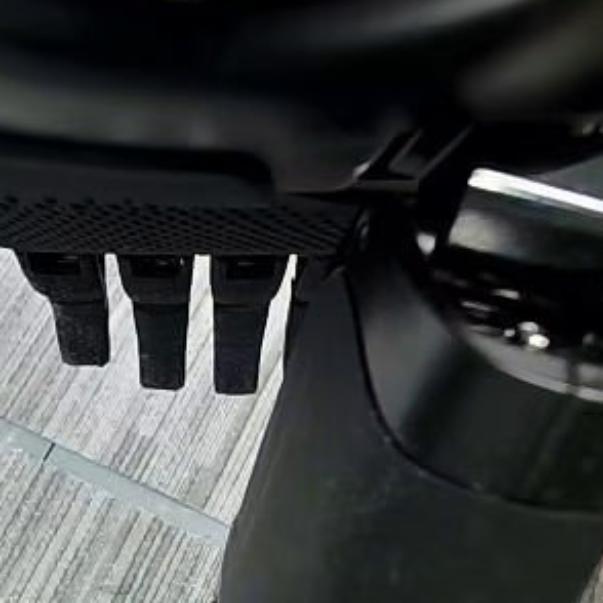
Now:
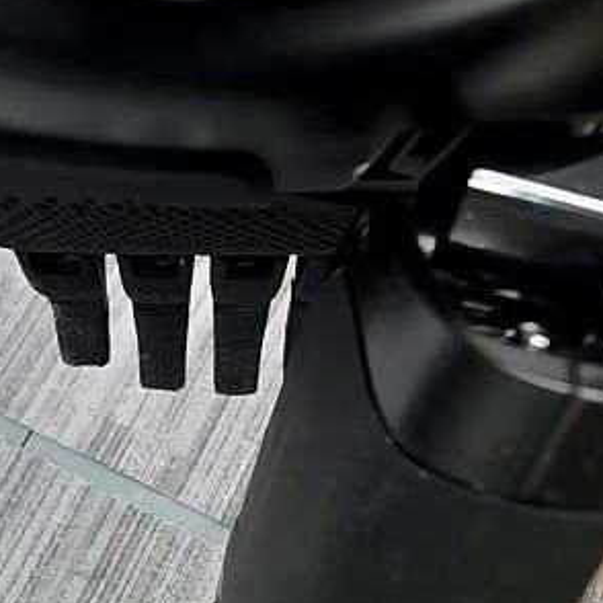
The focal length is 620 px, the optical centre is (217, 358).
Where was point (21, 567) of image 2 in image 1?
[45, 582]
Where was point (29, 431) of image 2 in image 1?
[52, 444]
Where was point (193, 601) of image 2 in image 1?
out of view
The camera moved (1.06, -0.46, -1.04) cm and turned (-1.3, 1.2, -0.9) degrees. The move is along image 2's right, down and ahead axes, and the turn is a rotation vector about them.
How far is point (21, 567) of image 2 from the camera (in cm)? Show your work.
In image 1: (45, 582)
Lens distortion: small
With the camera's turn undone = (45, 582) rotated by (1.3, -1.2, 0.9) degrees = (29, 565)
Parallax in x = 29 − 21 = 8 px, too small to triangulate
Depth ≈ 55.1 cm
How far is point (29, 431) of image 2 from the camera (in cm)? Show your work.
In image 1: (52, 444)
Lens distortion: small
With the camera's turn undone = (52, 444) rotated by (1.3, -1.2, 0.9) degrees = (37, 427)
Parallax in x = 37 − 29 = 8 px, too small to triangulate
Depth ≈ 59.5 cm
